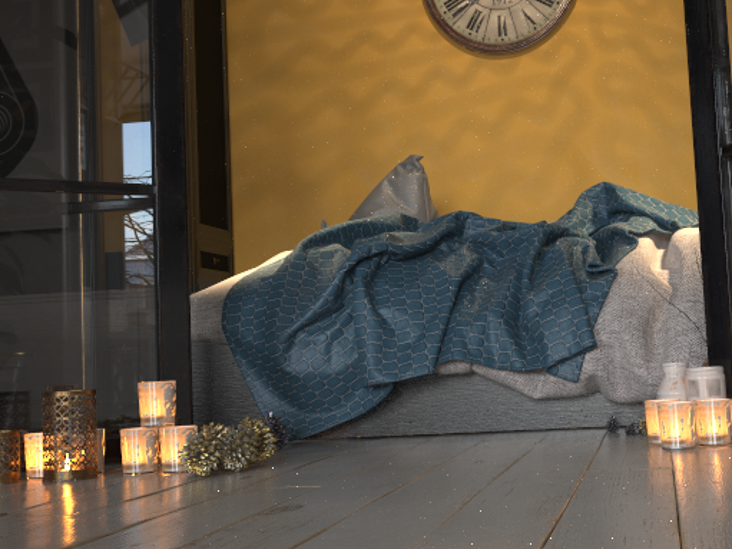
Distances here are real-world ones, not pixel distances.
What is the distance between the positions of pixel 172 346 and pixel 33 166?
0.54 meters

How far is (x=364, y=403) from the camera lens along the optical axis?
350 cm

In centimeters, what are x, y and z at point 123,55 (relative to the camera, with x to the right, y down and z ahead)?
(-59, -54, 315)

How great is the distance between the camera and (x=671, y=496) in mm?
1847

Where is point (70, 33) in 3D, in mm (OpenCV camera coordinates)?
(-699, -575, 3079)

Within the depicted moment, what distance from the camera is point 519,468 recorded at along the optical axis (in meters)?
2.45

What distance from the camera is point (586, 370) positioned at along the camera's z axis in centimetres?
330

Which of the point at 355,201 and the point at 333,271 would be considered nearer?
the point at 333,271

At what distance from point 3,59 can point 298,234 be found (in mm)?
2977

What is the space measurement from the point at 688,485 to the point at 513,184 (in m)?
3.79

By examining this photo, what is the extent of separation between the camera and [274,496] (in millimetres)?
2201

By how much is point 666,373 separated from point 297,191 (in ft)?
10.7

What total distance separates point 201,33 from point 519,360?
9.53 feet

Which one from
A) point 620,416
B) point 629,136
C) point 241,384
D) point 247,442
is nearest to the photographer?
point 247,442

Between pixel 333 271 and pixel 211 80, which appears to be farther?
pixel 211 80

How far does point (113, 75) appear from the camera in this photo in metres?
3.13

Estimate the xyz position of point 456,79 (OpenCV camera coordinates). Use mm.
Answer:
(414, -895, 5775)

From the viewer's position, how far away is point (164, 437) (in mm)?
2770

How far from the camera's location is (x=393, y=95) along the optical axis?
19.2ft

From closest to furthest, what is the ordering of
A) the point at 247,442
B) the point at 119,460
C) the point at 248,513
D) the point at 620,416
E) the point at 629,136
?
the point at 248,513, the point at 247,442, the point at 119,460, the point at 620,416, the point at 629,136

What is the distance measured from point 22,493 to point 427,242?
57.3 inches

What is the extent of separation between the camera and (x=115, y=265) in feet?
10.2

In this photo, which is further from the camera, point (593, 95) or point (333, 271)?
point (593, 95)
